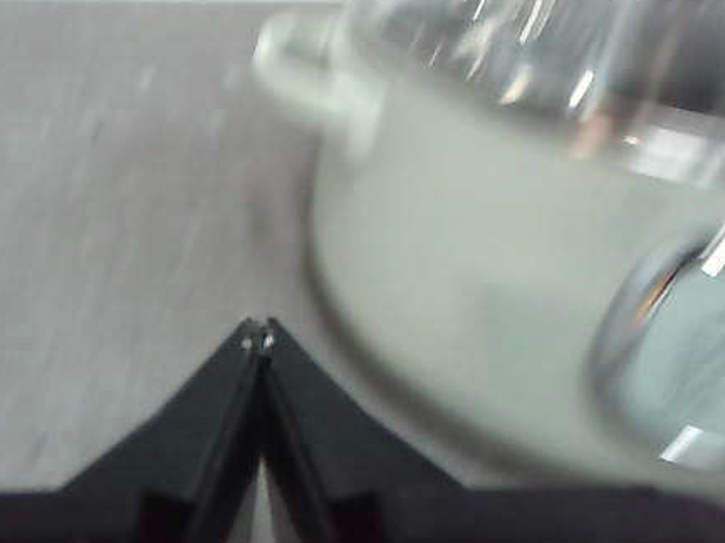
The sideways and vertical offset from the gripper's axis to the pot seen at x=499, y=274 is 7.6 cm to the right and 3.8 cm down.
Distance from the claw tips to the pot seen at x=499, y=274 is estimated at 13.3 cm.
